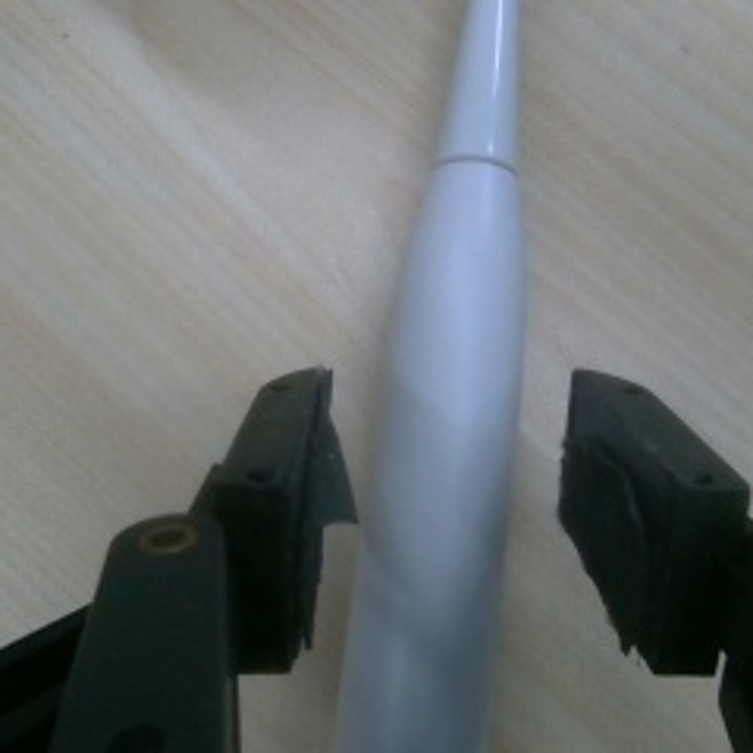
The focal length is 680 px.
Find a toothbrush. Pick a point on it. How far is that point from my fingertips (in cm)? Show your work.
Where the fingertips would meet: pixel (438, 416), depth ≈ 11.2 cm
Toothbrush: pixel (415, 682), depth ≈ 11.4 cm
Forward = object depth − fingertip depth = 11.4 − 11.2 = 0.2 cm
Right of the fingertips ≈ -0.4 cm
Down from the fingertips ≈ 4.5 cm
Distance = √(forward² + right² + down²) = √(0.2² + (-0.4)² + 4.5²) = 4.5 cm
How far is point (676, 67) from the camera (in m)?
0.148
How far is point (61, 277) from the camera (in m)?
0.141
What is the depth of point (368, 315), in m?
0.141
